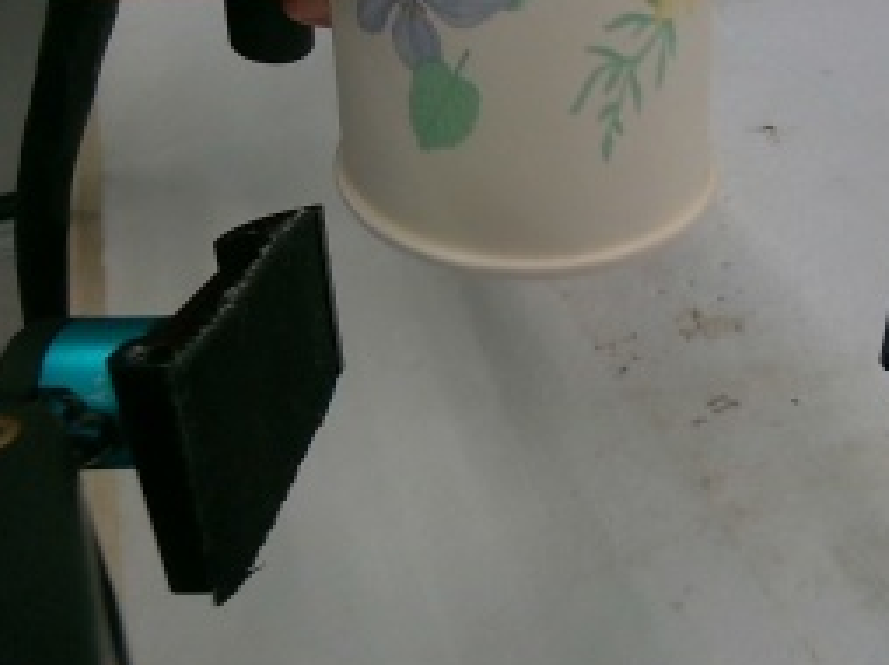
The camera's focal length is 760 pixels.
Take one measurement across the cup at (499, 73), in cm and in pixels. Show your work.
Physical size: about 5.7 cm
Edges: (337, 73), (708, 73)
Apparent size = 708 - 337 = 371 px
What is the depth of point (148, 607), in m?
0.183
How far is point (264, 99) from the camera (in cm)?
34.7
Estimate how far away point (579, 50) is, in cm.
10.2
